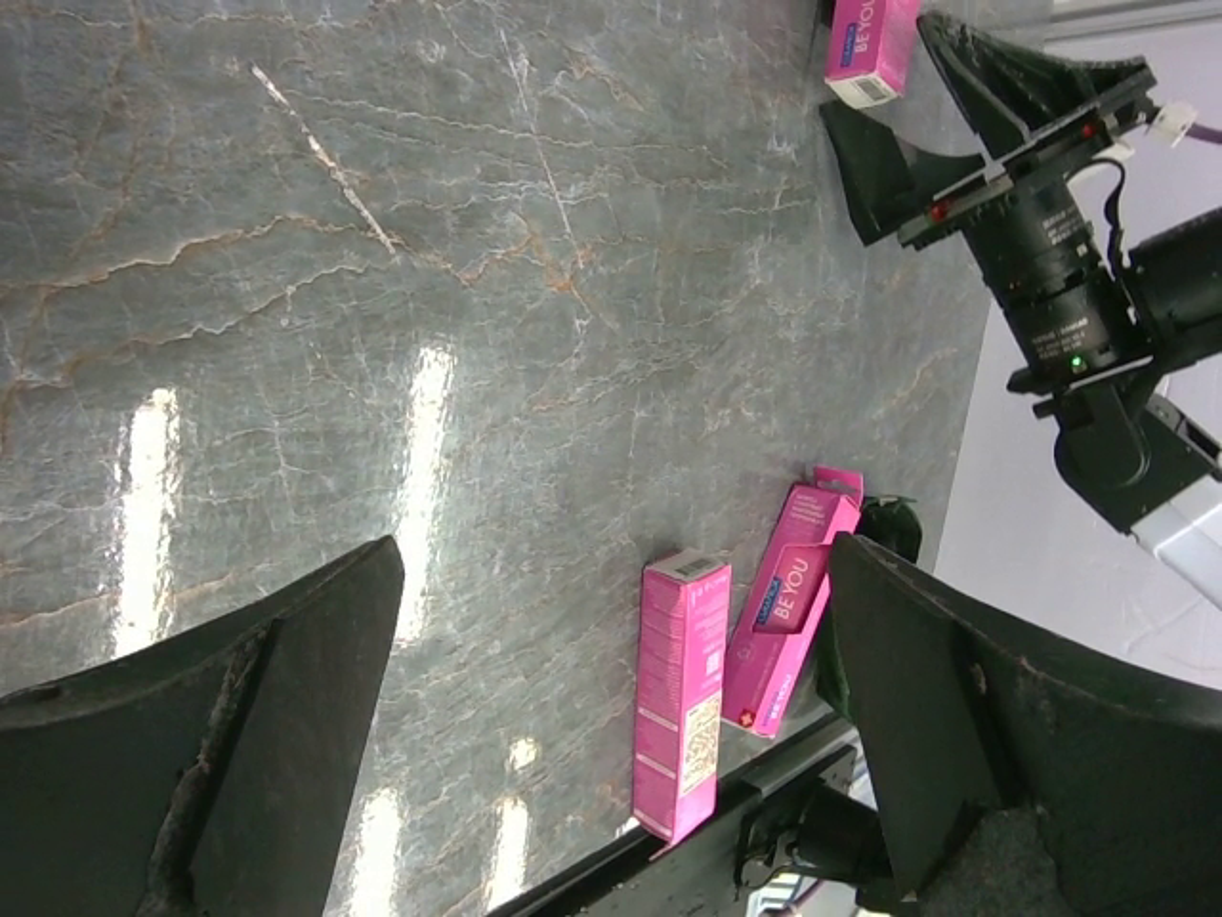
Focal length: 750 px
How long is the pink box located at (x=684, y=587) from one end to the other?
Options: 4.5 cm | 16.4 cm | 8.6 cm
16.4 cm
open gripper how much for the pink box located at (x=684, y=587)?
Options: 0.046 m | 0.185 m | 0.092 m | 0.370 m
0.046 m
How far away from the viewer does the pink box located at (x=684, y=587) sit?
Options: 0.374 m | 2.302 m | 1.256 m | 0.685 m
0.374 m
